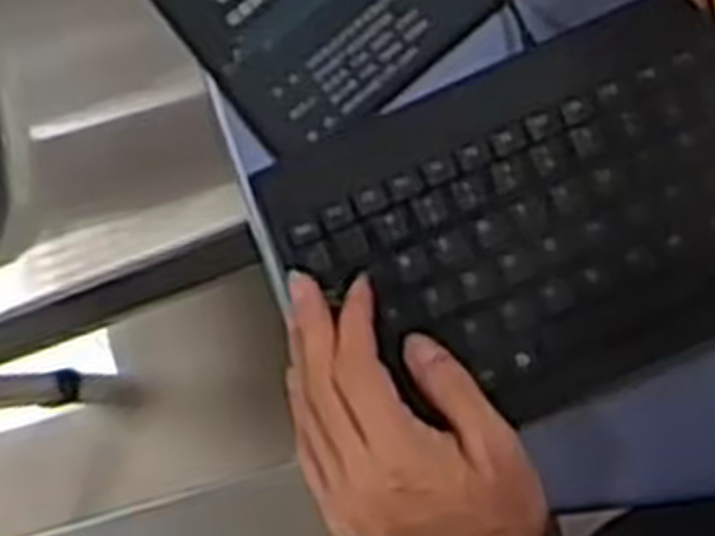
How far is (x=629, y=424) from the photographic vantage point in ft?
2.222

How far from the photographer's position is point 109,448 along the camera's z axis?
1.705 metres

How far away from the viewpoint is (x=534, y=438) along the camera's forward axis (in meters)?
0.700

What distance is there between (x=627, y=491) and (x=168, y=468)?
3.569 ft

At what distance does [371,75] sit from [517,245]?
0.110m

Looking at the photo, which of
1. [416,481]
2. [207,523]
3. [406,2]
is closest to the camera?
[416,481]

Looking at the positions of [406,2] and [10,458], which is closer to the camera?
[406,2]

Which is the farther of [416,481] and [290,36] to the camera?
[290,36]

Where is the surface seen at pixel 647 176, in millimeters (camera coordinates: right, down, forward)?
(125, -39, 644)

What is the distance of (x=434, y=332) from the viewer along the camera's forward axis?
66.2cm

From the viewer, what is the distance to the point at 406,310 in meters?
0.669

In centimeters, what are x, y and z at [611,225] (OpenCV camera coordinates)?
(11.0, -1.8, 64.7)

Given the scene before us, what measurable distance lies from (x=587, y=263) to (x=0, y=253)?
0.510 meters

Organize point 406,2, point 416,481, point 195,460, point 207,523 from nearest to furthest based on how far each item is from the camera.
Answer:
point 416,481 → point 406,2 → point 207,523 → point 195,460

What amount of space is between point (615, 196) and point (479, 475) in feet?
0.436

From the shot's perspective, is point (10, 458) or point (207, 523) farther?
point (10, 458)

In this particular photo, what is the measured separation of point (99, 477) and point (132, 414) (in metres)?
0.078

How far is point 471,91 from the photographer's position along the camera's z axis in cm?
65.9

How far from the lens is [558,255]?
0.653 metres

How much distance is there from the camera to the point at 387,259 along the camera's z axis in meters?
0.671

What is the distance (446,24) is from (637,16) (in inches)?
3.70

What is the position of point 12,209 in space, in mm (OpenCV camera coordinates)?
(-233, -40, 1041)

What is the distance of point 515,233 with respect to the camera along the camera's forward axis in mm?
656
